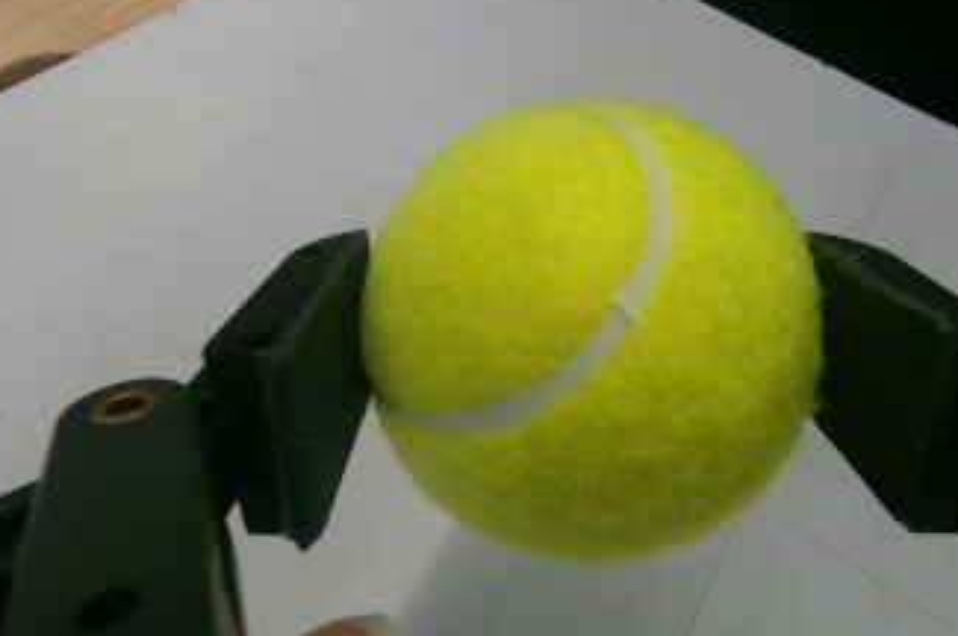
Before I do anything, I need to know how wide the tennis ball is. I need it in centimeters. Round it. Number only.

7

Please tell me the depth of the tennis ball as seen from the camera. I need it in centimeters. Round it. Number only.

8

